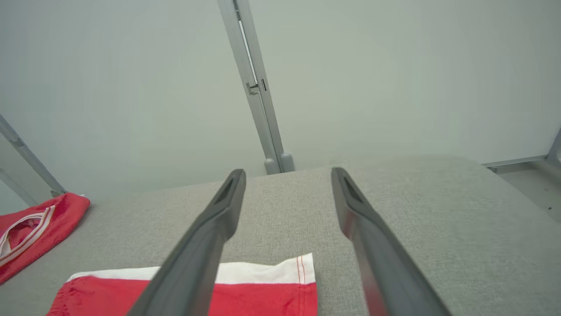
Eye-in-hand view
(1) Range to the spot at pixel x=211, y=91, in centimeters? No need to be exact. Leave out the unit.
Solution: 63
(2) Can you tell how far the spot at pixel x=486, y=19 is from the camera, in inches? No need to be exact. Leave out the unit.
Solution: 19
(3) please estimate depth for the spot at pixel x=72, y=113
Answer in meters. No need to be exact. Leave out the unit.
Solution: 0.69
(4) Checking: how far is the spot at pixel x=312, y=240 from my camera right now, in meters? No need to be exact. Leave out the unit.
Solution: 0.28
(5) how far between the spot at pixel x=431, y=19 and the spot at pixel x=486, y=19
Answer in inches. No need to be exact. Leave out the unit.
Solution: 5
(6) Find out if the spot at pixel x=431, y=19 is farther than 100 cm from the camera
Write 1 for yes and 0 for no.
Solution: 0
